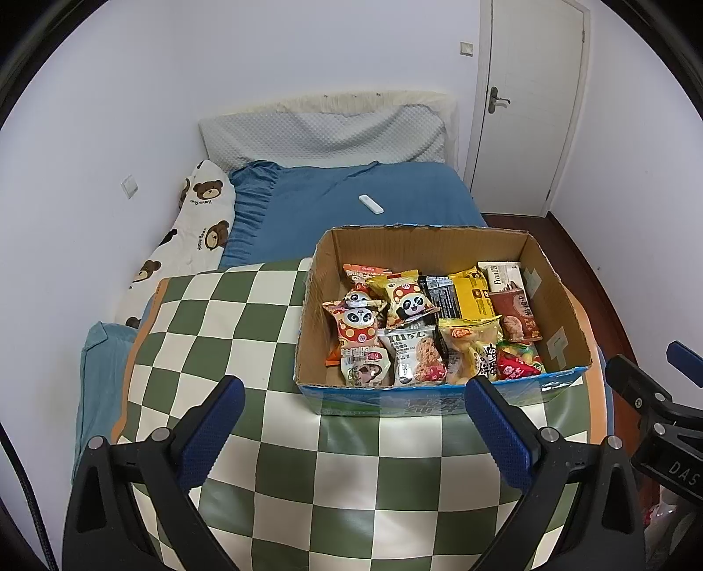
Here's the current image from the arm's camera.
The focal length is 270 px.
the small white remote at (371, 204) depth from viewpoint (centimeters) = 122.2
distance from the bear-print pillow at (193, 233) to the yellow pack at (472, 292) (centimeters) = 118.5
camera depth of the cardboard box at (444, 402) (centimeters) = 26.3
